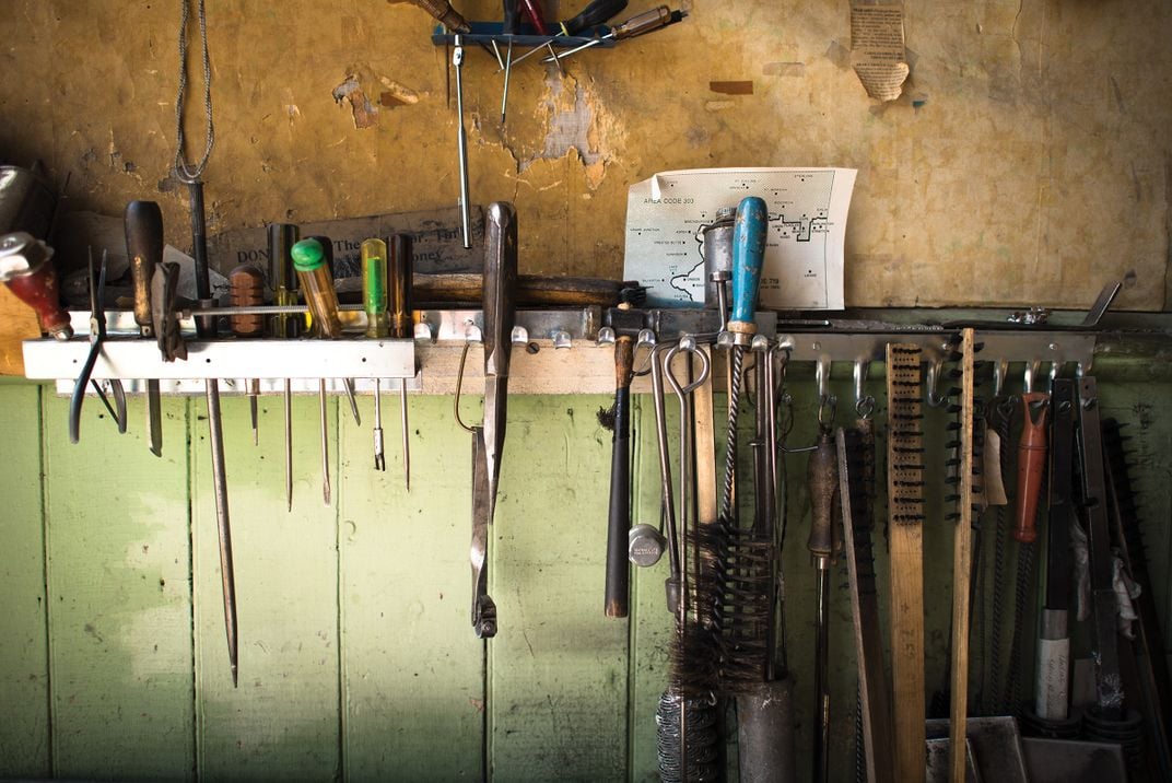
Question: Which is at a greater distance from the camera, the screwdriver with green handle at (323, 323) or the torn paper on wall at (785, 247)?
Answer: The torn paper on wall

Question: Depth to pixel (94, 483), please.
Answer: Approx. 1085 millimetres

Question: At what distance from the camera does the wooden handled screwdriver at (141, 277) appear?
Answer: Approx. 881 millimetres

